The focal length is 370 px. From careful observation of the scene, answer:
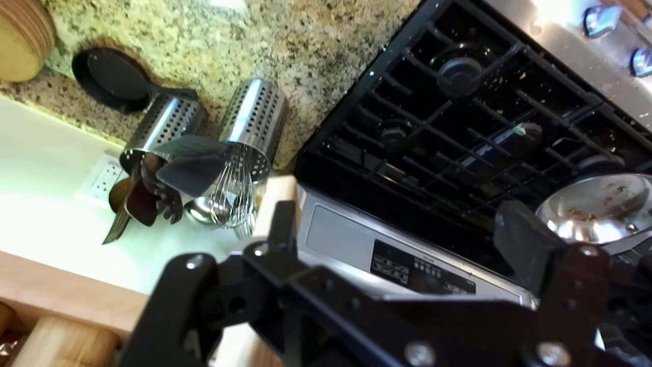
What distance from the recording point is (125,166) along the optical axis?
0.747 metres

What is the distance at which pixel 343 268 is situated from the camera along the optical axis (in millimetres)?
785

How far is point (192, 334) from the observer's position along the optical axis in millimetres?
83

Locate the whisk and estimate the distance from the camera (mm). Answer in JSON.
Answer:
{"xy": [236, 178], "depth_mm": 718}

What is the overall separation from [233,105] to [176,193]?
202 mm

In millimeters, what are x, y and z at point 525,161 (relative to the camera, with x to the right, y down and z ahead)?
(440, -51, 834)

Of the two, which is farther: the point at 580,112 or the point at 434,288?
the point at 434,288

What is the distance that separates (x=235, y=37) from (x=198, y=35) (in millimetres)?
71

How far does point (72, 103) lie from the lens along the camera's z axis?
795mm

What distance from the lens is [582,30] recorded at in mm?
609

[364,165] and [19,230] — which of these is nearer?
[19,230]

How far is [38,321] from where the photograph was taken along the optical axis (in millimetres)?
405

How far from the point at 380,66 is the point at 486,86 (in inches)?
8.18

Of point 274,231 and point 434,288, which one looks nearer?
point 274,231

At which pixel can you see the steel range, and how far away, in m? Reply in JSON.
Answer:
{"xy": [338, 232], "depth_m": 0.821}

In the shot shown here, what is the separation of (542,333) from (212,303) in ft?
0.272

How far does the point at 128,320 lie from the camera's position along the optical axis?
390 millimetres

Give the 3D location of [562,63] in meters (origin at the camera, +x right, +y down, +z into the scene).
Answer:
(0.408, -0.210, 0.652)

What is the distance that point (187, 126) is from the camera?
78.8 cm
